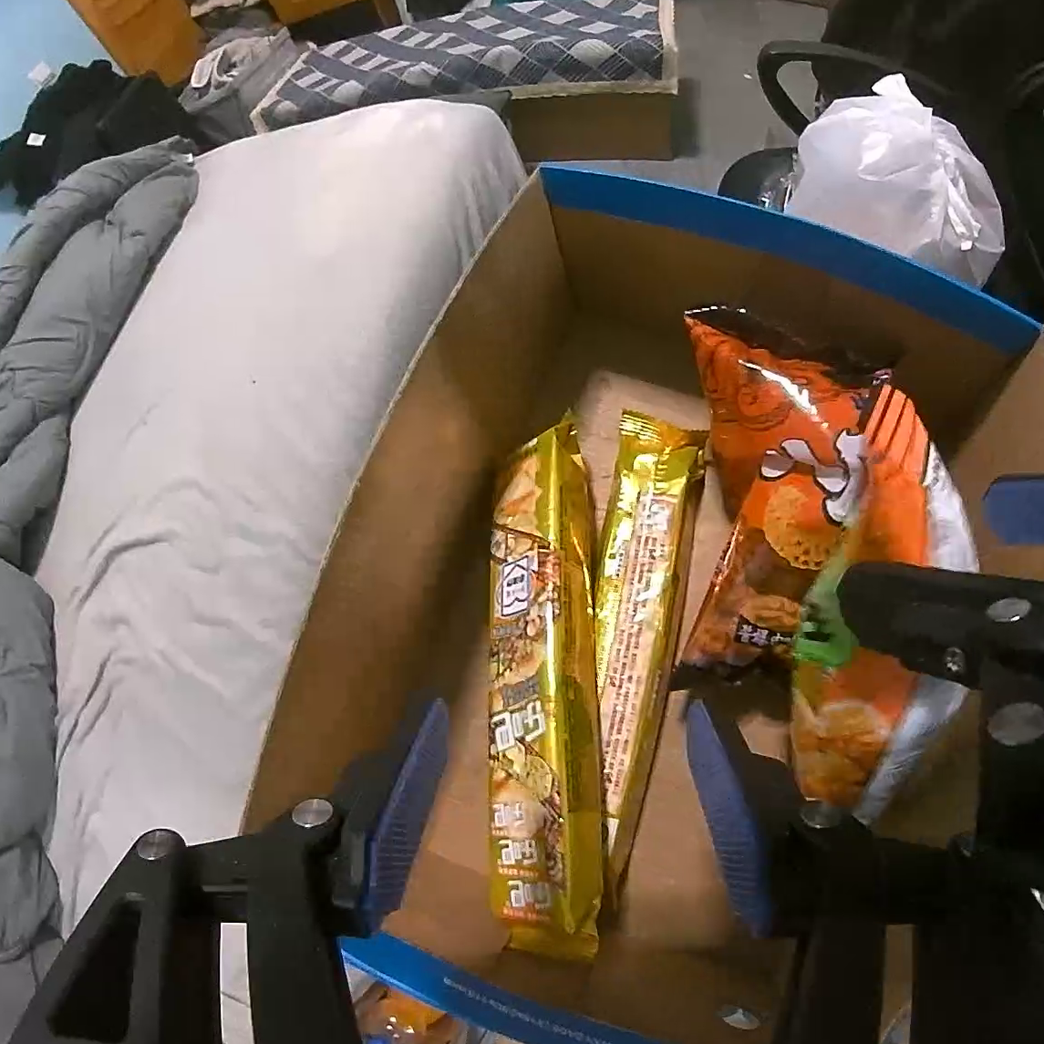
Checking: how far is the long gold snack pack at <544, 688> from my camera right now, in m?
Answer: 0.194 m
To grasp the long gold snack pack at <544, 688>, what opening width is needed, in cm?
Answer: 4.0 cm
